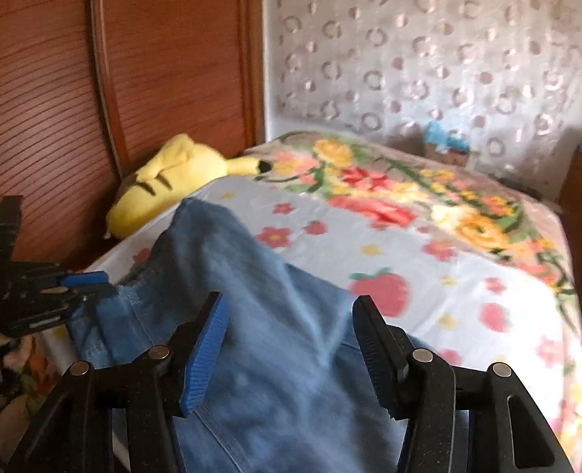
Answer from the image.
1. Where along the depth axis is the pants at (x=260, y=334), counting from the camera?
0.268m
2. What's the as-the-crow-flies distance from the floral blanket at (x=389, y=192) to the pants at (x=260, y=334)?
0.924m
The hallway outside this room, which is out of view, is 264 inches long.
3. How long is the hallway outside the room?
264 inches
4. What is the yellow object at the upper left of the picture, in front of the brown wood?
It looks like a yellow plush toy.
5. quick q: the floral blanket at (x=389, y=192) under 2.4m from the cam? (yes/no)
yes
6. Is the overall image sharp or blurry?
Blurry
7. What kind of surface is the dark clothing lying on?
It is lying on a bed with a white, floral-patterned cover.
